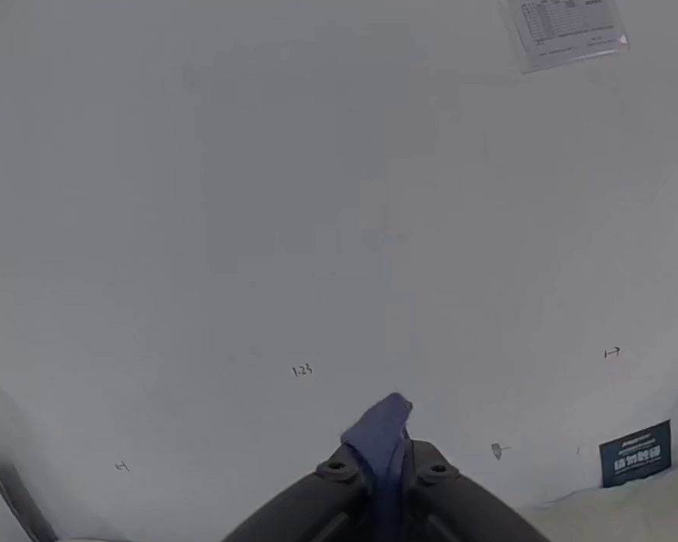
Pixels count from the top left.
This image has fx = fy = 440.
Prompt: How far do you reckon the spot at pixel (669, 538) is from the spot at pixel (137, 299)? In m, please.
Response: 1.196 metres

Prompt: Could you work out the distance between the spot at pixel (201, 468) and the spot at pixel (589, 534)? In m, please.
Response: 0.885 metres

Prompt: I need the depth offset of the spot at pixel (125, 311) relative to the spot at pixel (669, 538), please. In m, please.
Response: 0.386 metres

